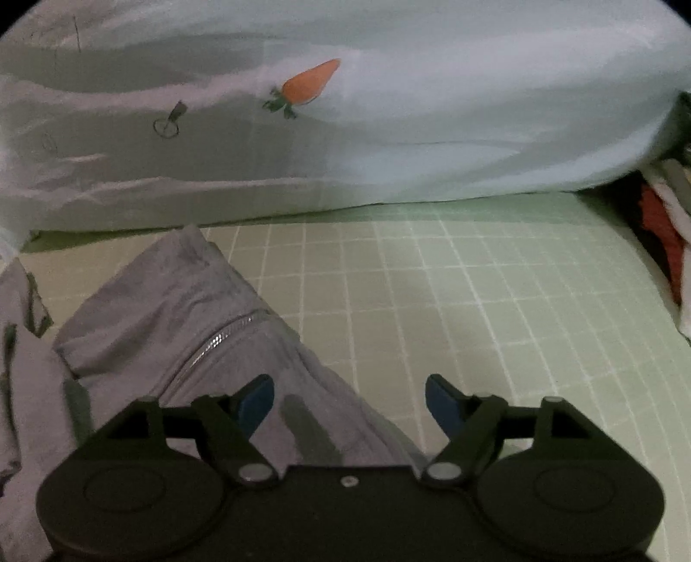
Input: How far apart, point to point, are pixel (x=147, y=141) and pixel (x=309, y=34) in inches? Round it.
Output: 7in
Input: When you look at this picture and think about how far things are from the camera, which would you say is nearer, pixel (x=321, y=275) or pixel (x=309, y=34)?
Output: pixel (x=309, y=34)
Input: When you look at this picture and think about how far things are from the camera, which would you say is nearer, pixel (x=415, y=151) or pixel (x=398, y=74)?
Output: pixel (x=398, y=74)
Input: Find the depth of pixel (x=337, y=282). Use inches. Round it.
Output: 11in
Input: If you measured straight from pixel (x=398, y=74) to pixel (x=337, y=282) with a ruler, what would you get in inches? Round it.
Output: 7in
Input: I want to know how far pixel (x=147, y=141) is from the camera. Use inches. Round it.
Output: 9in
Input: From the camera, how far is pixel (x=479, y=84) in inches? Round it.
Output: 9in
